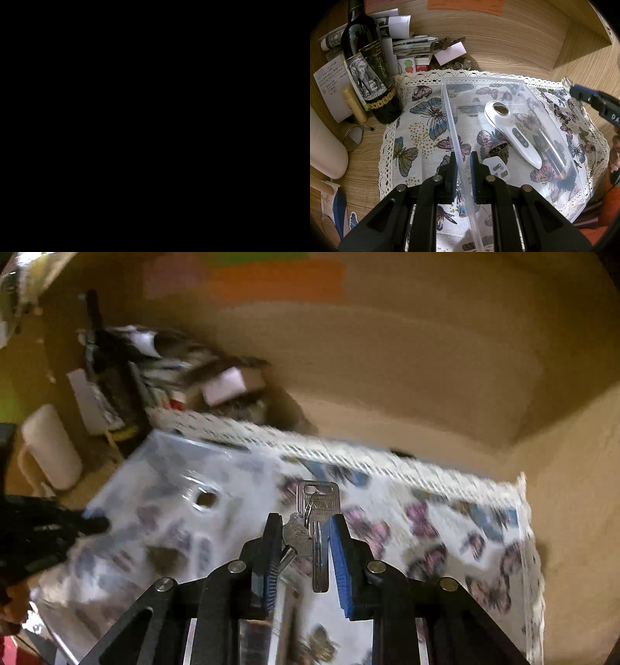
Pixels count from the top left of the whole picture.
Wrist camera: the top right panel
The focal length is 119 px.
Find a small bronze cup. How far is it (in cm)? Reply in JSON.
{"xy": [499, 152], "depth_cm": 16.7}
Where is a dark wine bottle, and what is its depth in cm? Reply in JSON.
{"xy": [368, 77], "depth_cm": 12.6}
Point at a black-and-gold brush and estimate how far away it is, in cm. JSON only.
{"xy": [552, 155], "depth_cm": 18.7}
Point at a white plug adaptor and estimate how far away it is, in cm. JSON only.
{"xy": [497, 169], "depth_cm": 14.3}
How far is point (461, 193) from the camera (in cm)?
14.9
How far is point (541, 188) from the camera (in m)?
0.157
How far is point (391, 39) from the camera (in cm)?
13.5
